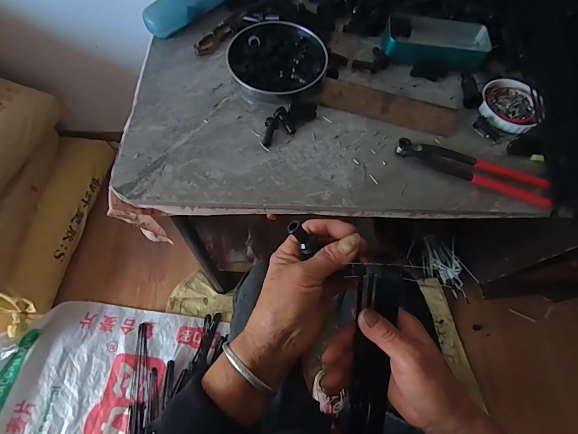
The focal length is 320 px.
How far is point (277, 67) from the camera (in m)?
0.449
